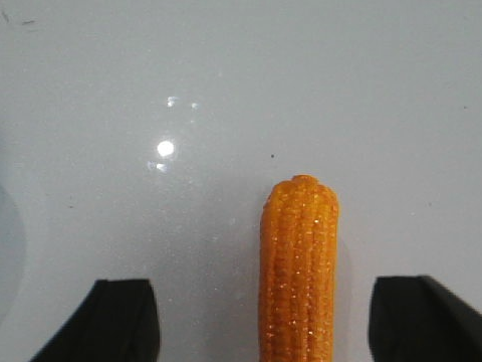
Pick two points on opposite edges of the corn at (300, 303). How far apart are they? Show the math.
Real size ~ 3.9 cm
Endpoints: (259, 301), (332, 305)
Size in pixels = sqrt((332 - 259)**2 + (305 - 301)**2) = 73 px
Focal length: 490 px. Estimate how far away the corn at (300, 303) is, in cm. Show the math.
Distance = focal length * real size / size in pixels = 490 * 3.9 / 73 = 26.2 cm
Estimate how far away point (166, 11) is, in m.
0.41
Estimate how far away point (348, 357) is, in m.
0.29
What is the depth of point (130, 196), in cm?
33.5
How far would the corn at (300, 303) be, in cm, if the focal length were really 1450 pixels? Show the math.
Distance = focal length * real size / size in pixels = 1450 * 3.9 / 73 = 77.5 cm
